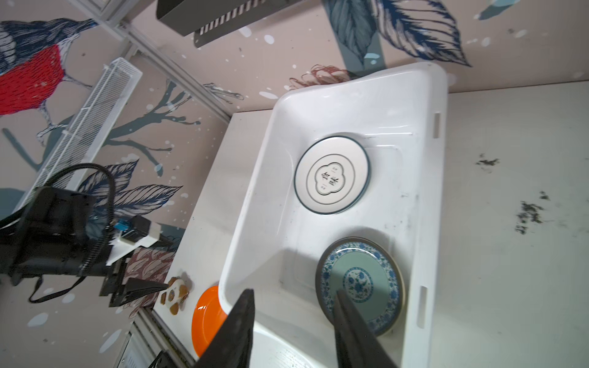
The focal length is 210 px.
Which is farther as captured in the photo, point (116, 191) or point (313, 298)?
point (116, 191)

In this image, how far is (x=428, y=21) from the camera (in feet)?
1.117

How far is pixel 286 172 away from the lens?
50.1 centimetres

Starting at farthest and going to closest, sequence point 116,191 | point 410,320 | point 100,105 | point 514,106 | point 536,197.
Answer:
point 116,191
point 100,105
point 514,106
point 536,197
point 410,320

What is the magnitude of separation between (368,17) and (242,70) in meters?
0.374

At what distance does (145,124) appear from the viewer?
2.171 ft

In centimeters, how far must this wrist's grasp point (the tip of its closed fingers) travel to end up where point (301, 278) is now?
38.3

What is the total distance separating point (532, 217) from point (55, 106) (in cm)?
98.6

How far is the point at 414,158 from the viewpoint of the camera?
0.410 m

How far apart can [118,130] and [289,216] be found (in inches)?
22.26

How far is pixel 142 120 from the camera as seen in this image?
0.653 meters

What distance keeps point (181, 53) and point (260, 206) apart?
1.743ft

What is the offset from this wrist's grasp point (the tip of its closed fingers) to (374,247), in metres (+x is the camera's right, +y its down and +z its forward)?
(0.146, 0.060, 0.275)

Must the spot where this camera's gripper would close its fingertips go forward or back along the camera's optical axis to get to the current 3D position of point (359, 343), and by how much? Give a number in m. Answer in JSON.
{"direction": "back", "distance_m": 0.030}

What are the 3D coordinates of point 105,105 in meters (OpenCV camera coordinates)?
(-0.497, -0.185, 0.544)

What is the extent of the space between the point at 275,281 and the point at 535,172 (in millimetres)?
490

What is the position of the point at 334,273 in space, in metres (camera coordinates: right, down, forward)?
(0.080, 0.167, 0.400)

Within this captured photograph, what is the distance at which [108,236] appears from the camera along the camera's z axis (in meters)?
0.337

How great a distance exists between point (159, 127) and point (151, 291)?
511 millimetres

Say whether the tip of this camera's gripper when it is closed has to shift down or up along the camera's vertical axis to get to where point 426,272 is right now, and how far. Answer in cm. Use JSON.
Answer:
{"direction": "down", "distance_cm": 4.3}

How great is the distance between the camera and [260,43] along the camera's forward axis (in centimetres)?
49.8

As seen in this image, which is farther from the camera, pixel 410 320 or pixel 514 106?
pixel 514 106

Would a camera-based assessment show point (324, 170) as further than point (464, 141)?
Yes

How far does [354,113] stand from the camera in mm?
441

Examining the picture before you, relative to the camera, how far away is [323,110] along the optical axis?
46.1 cm

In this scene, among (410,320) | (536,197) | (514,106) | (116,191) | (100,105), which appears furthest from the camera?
(116,191)

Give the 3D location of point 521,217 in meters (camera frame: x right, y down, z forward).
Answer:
(0.338, 0.051, 0.306)
